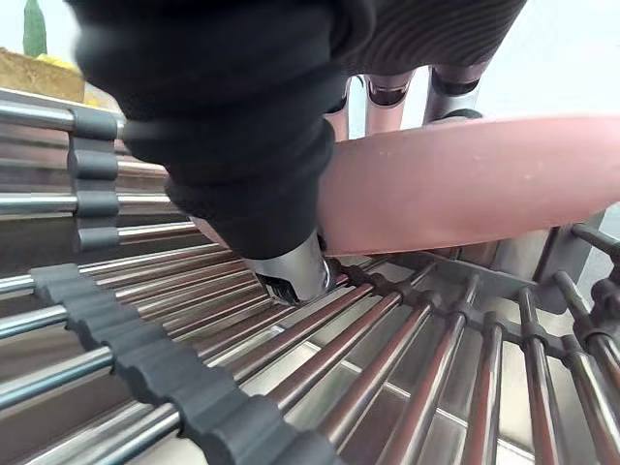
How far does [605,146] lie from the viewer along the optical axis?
0.242 feet

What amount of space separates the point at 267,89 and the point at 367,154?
36mm

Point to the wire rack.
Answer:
(407, 358)

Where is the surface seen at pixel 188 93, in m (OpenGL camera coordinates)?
(-0.020, 0.027, -0.053)

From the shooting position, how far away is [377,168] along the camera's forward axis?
0.272 feet

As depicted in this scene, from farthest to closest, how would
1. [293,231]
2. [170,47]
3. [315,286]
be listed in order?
[315,286]
[293,231]
[170,47]

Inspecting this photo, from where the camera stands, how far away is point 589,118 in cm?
7.3

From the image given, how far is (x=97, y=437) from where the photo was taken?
0.100m

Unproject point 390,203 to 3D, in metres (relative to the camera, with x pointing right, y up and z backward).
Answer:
(0.026, 0.012, -0.087)

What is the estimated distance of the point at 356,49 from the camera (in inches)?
2.60

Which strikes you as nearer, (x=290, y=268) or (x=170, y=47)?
(x=170, y=47)

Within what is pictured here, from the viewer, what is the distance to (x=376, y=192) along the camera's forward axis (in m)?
0.087

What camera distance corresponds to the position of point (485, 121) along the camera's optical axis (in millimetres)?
71

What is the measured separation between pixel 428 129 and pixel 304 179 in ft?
0.120

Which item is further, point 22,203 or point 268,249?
point 22,203

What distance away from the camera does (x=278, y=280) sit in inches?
3.34

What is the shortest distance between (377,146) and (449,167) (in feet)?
0.064
